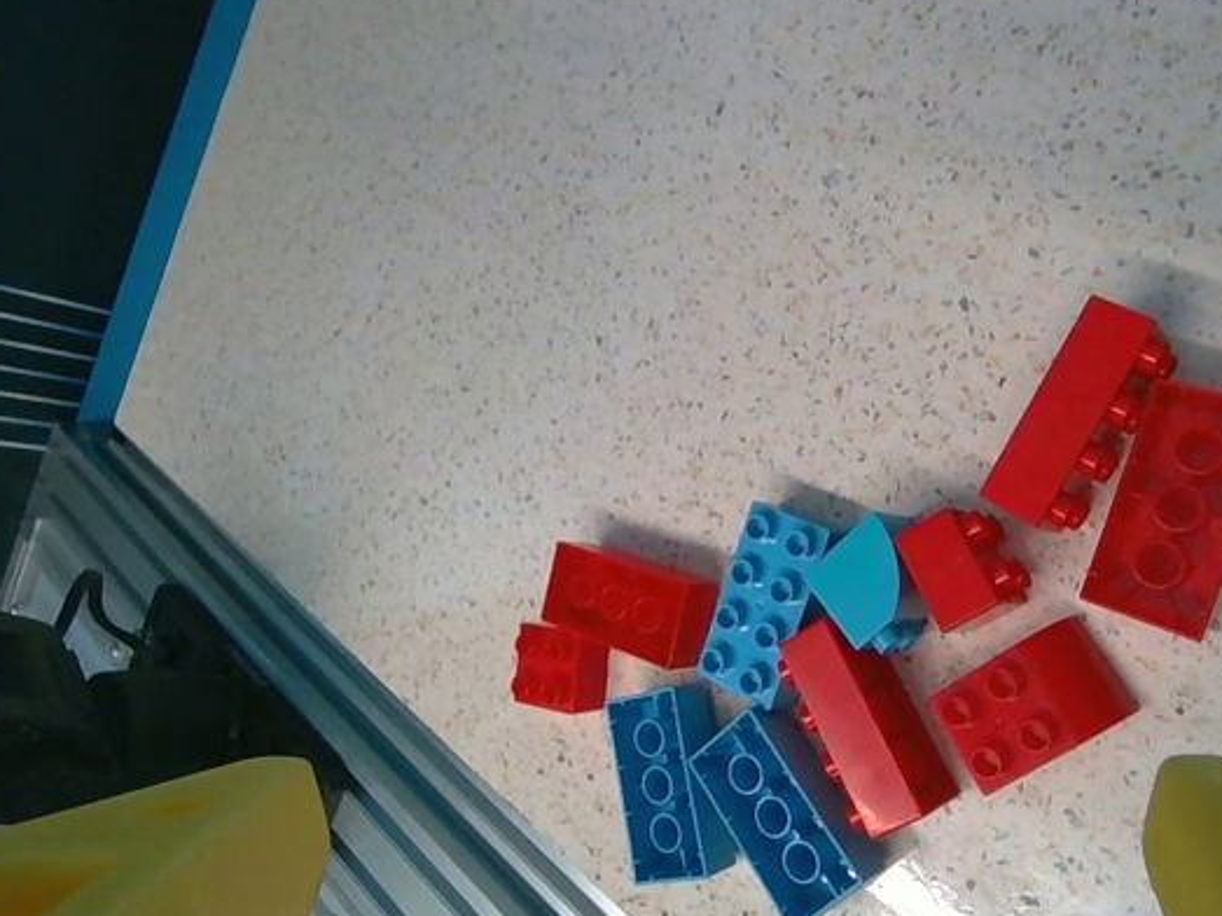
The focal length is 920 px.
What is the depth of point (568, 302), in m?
0.398
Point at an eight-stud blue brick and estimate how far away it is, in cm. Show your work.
Pixel: (765, 594)
Opposite edges: (738, 691), (792, 515)
Apparent span = √((792 − 738)² + (691 − 515)²) = 184 px
Physical span ≈ 6.1 cm
Distance = focal length × physical span ÷ apparent span = 920 × 6.1 ÷ 184 = 30.5 cm
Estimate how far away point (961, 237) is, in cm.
30.5
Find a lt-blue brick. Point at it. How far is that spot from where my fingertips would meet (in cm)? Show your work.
Where the fingertips would meet: at (732, 802), depth ≈ 9.3 cm
Lt-blue brick: at (676, 833), depth ≈ 31.5 cm
Ahead = object depth − fingertip depth = 31.5 − 9.3 = 22.2 cm
Right of the fingertips ≈ -1.6 cm
Down from the fingertips ≈ 9.3 cm
Distance = √(ahead² + right² + down²) = √(22.2² + (-1.6)² + 9.3²) = 24.1 cm
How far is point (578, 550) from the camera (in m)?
0.348
